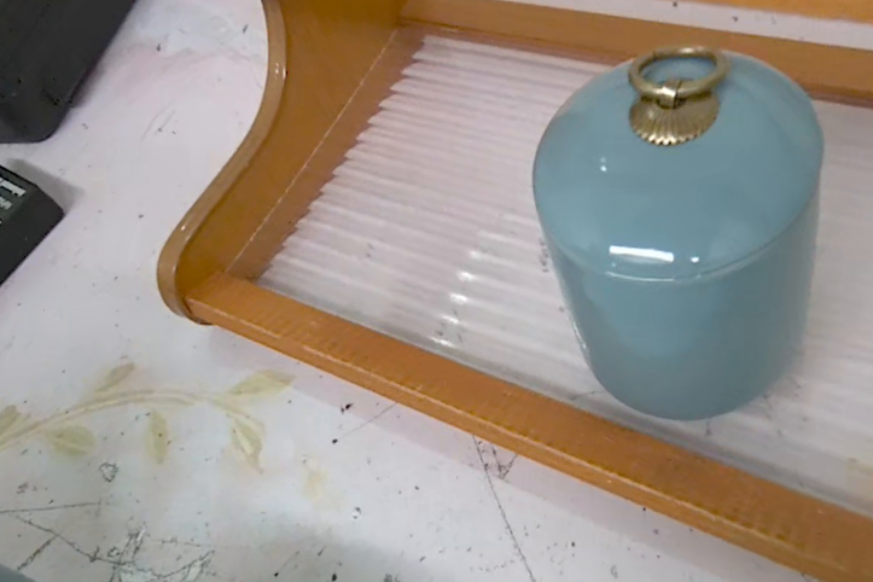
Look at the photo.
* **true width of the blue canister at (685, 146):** 7 centimetres
